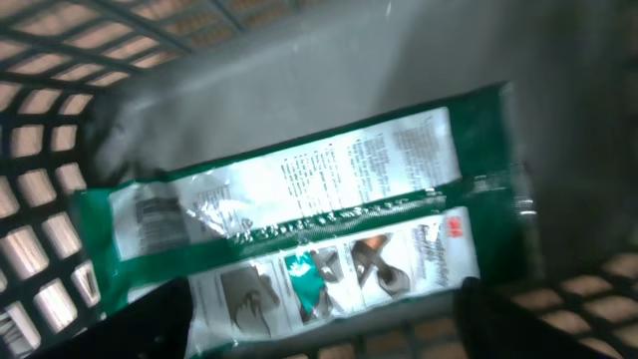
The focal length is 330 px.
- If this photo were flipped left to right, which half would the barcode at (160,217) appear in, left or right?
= right
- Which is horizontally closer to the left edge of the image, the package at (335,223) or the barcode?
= the barcode
